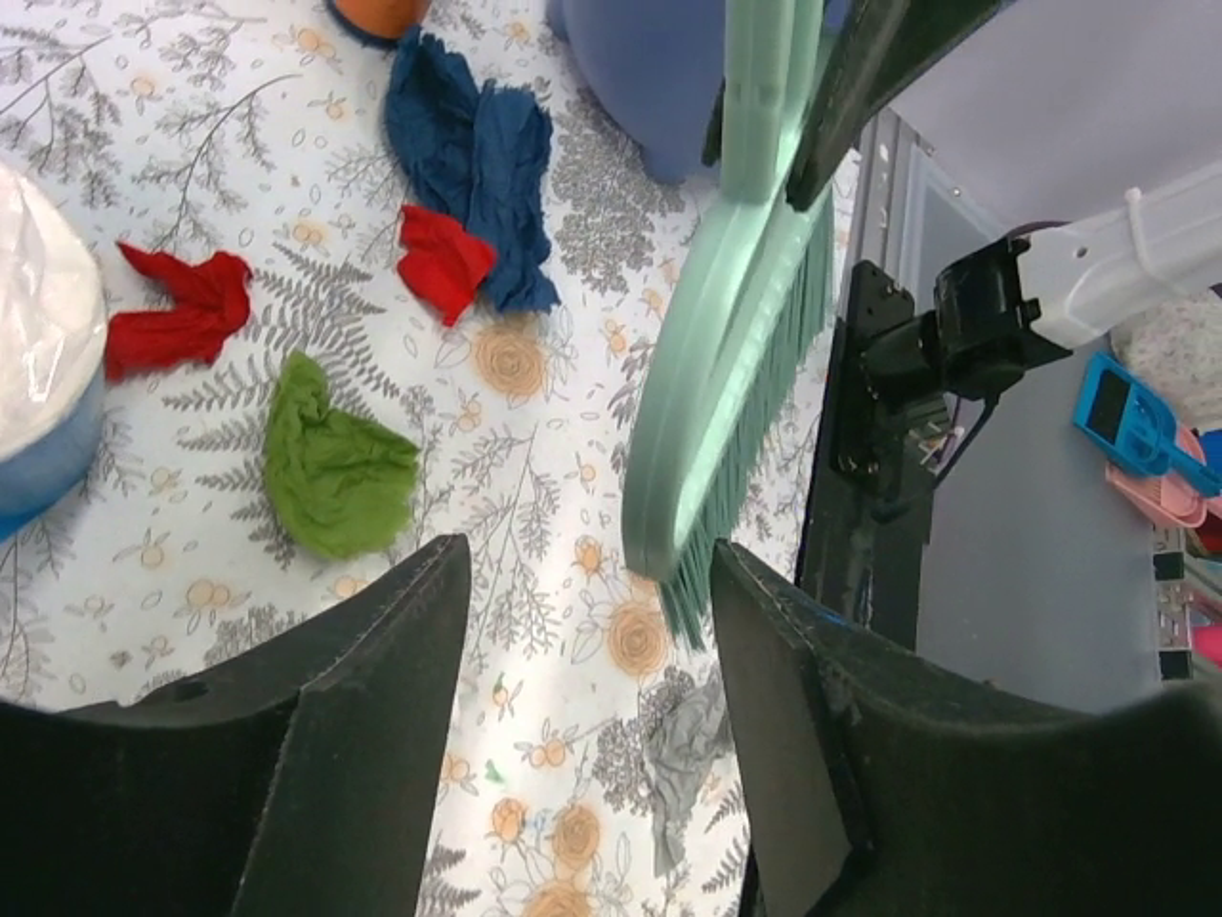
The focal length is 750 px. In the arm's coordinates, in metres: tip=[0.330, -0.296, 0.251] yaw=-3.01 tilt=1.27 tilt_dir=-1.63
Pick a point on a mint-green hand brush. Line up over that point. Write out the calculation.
Mint-green hand brush: at (680, 459)
Spot straight below the gripper: (589, 555)
Gap right in the image ≈ -0.006 m (measured parallel to the ground, though from here the point appears right of the landing spot)
Gap up in the image ≈ 0.008 m
Image right, in the arm's axes = (cos(yaw), sin(yaw)) = (cos(-3.01), sin(-3.01)) = (-0.991, -0.131)
Image up, in the arm's axes = (-sin(yaw), cos(yaw)) = (0.131, -0.991)
Move = gap right * image right + gap up * image up = -0.006 * (-0.991, -0.131) + 0.008 * (0.131, -0.991) = (0.007, -0.007) m
Goal = tip + move = (0.330, -0.296) + (0.007, -0.007) = (0.337, -0.303) m
Length of the move = sqrt(0.007^2 + (-0.007)^2) = 0.010 m
Lined up already (within 0.02 m)? 0.010 < 0.02, so yes
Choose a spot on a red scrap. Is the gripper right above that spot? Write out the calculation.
Red scrap: at (210, 295)
Spot straight below the gripper: (589, 555)
Gap right in the image ≈ -0.071 m
Gap up in the image ≈ 0.149 m
Image right, in the arm's axes = (cos(yaw), sin(yaw)) = (cos(-3.01), sin(-3.01)) = (-0.991, -0.131)
Image up, in the arm's axes = (-sin(yaw), cos(yaw)) = (0.131, -0.991)
Move = gap right * image right + gap up * image up = -0.071 * (-0.991, -0.131) + 0.149 * (0.131, -0.991) = (0.090, -0.138) m
Goal = tip + move = (0.330, -0.296) + (0.090, -0.138) = (0.420, -0.434) m
Length of the move = sqrt(0.090^2 + (-0.138)^2) = 0.165 m
Lined up (within 0.02 m)? 0.165 >= 0.02, so no
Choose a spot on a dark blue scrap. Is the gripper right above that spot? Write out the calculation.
Dark blue scrap: at (472, 148)
Spot straight below the gripper: (589, 555)
Gap right in the image ≈ 0.040 m (measured parallel to the ground, though from here the point appears left of the landing spot)
Gap up in the image ≈ 0.270 m
Image right, in the arm's axes = (cos(yaw), sin(yaw)) = (cos(-3.01), sin(-3.01)) = (-0.991, -0.131)
Image up, in the arm's axes = (-sin(yaw), cos(yaw)) = (0.131, -0.991)
Move = gap right * image right + gap up * image up = 0.040 * (-0.991, -0.131) + 0.270 * (0.131, -0.991) = (-0.004, -0.273) m
Goal = tip + move = (0.330, -0.296) + (-0.004, -0.273) = (0.326, -0.569) m
Length of the move = sqrt((-0.004)^2 + (-0.273)^2) = 0.273 m
Lined up (within 0.02 m)? 0.273 >= 0.02, so no
